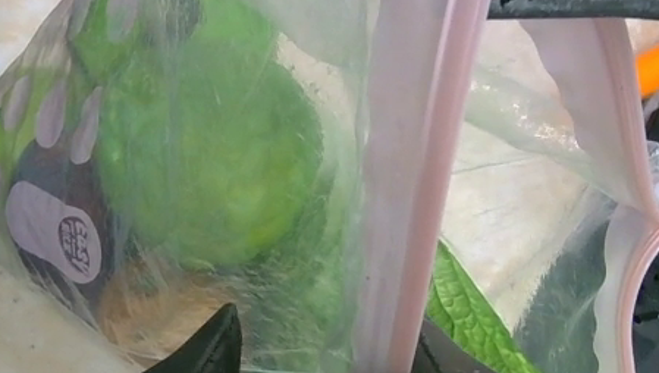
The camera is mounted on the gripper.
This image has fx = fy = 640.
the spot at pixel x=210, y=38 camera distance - 6.4 inches
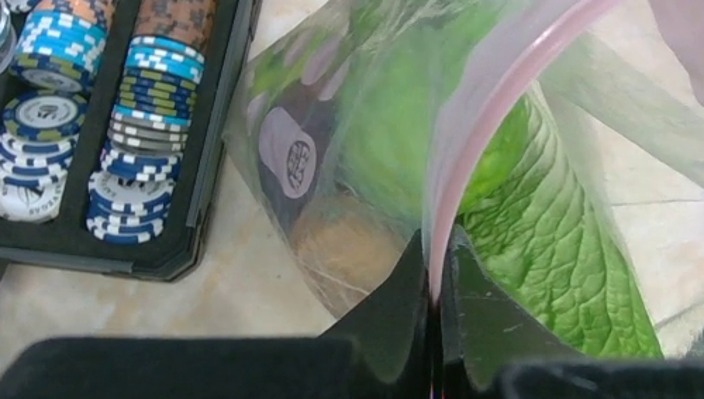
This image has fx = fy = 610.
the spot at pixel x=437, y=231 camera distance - 4.4 inches
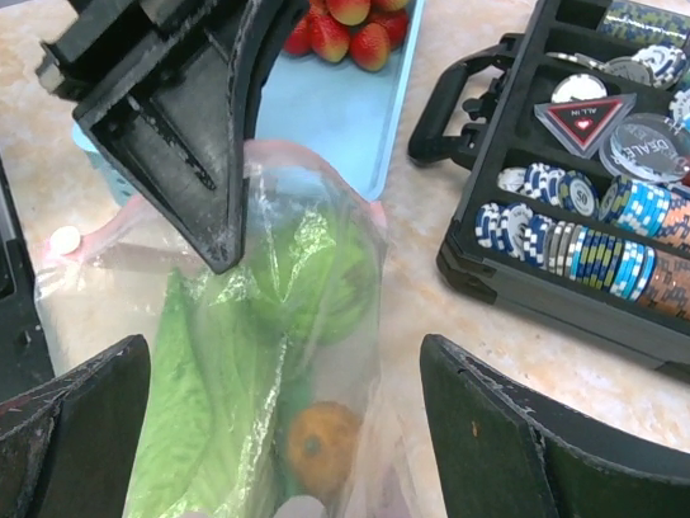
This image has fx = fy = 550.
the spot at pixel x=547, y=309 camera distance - 14.7 inches
